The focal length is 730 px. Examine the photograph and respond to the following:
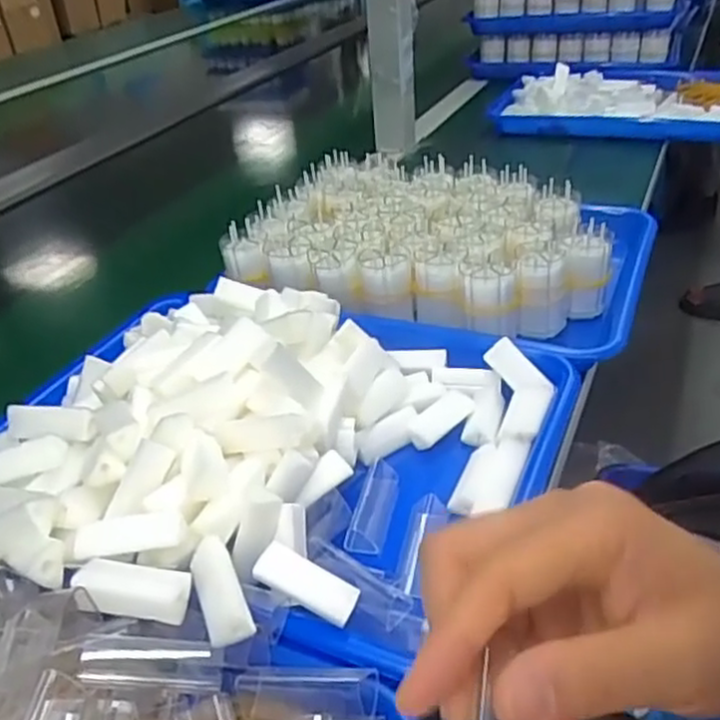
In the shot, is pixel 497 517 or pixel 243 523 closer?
pixel 497 517

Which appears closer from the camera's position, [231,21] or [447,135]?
[447,135]

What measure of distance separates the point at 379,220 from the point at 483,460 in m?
0.254

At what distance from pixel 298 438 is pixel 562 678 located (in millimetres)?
197

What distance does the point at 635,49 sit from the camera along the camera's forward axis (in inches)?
42.38

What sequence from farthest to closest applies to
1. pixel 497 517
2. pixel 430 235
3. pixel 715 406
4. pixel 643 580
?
1. pixel 715 406
2. pixel 430 235
3. pixel 497 517
4. pixel 643 580

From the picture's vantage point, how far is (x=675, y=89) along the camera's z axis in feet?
3.168

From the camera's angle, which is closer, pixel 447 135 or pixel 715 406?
pixel 447 135

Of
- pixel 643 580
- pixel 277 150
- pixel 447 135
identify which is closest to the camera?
pixel 643 580

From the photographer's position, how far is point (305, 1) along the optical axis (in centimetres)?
223.7

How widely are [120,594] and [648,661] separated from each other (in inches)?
7.86

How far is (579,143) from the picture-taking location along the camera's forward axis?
89.1cm

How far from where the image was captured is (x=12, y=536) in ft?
1.043

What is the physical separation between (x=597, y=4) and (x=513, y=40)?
0.130 meters

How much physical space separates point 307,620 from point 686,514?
522mm

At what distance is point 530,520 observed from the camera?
0.752ft

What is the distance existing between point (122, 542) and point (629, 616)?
0.208 metres

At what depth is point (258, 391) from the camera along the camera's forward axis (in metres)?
0.396

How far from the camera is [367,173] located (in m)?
0.682

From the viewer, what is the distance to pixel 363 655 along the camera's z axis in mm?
305

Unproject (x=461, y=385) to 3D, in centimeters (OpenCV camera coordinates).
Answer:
(6.6, 1.6, 47.1)

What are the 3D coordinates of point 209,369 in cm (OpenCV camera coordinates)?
(-8.2, 0.5, 39.5)

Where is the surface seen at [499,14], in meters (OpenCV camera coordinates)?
(0.217, -0.538, 1.131)
